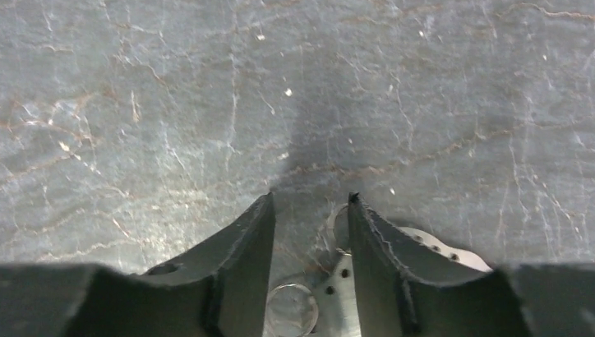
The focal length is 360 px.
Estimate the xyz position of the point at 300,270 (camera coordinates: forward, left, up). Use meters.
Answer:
(0.158, -0.002, -0.045)

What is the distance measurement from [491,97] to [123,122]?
0.16 meters

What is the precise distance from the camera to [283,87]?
6.00 inches

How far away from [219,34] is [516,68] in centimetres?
13.2

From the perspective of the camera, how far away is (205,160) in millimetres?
154

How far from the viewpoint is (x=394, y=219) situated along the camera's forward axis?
0.516ft

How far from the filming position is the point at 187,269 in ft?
0.25

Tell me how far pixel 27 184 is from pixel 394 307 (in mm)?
160

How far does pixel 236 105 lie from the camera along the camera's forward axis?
15.3 centimetres

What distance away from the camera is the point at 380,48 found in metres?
0.15

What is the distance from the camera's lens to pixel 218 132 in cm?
15.3

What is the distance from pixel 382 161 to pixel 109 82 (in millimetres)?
121

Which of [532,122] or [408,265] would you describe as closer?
[408,265]

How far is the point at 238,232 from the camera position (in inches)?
3.98

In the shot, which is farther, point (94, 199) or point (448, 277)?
point (94, 199)

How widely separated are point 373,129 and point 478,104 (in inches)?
1.93

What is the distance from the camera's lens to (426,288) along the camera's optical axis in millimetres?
46

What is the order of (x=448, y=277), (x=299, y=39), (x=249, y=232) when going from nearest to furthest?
(x=448, y=277)
(x=249, y=232)
(x=299, y=39)

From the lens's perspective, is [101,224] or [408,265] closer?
[408,265]

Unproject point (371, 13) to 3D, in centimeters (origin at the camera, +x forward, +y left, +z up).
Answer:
(15.1, -3.2, 6.7)

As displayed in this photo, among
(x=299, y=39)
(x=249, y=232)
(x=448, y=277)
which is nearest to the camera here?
(x=448, y=277)

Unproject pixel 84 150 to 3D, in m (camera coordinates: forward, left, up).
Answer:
(0.153, 0.090, 0.008)

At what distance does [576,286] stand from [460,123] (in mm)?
136
